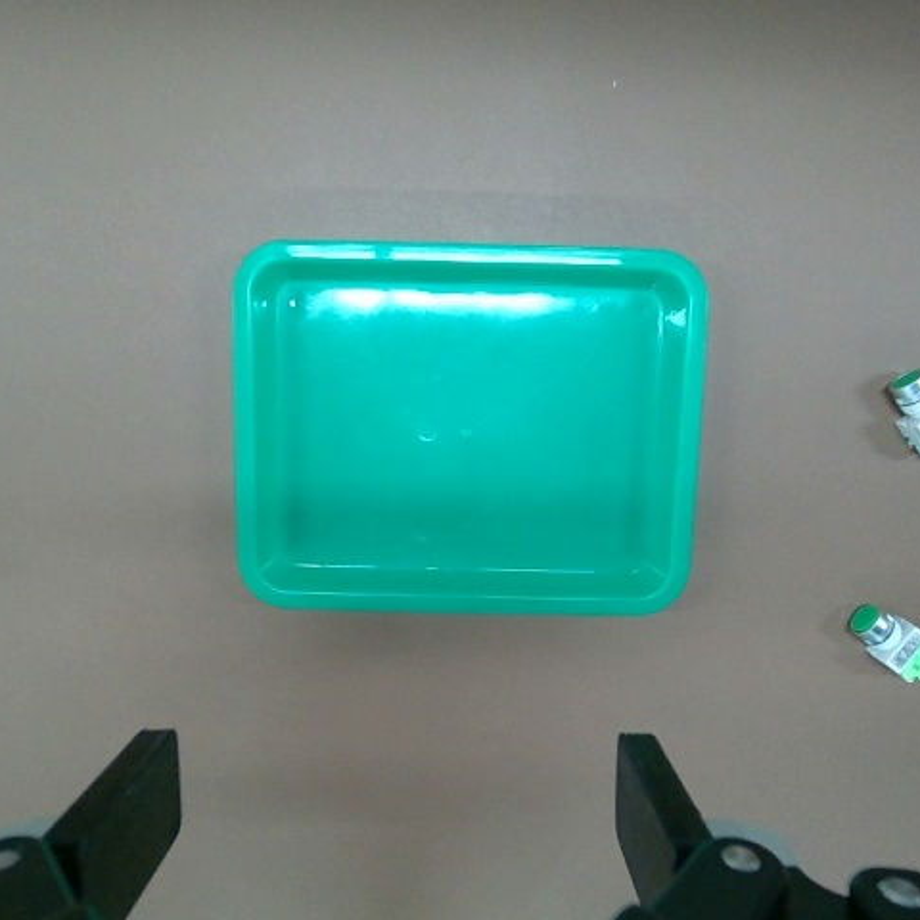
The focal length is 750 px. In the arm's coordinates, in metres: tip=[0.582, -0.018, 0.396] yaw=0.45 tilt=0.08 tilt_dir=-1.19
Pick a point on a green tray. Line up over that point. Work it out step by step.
Green tray: at (468, 420)
Where the gripper would land: (436, 462)
Offset right in the picture ~ 0.025 m
Offset up in the picture ~ 0.030 m
Picture right, in the arm's axes = (cos(yaw), sin(yaw)) = (cos(0.45), sin(0.45)) = (0.900, 0.435)
Picture up, in the arm's axes = (-sin(yaw), cos(yaw)) = (-0.435, 0.900)
Move = offset right * picture right + offset up * picture up = 0.025 * (0.900, 0.435) + 0.030 * (-0.435, 0.900) = (0.009, 0.038) m
New position = tip + move = (0.582, -0.018) + (0.009, 0.038) = (0.591, 0.020) m
Length of the move = sqrt(0.009**2 + 0.038**2) = 0.039 m
Lined up already (within 0.02 m)? 0.039 >= 0.02, so no
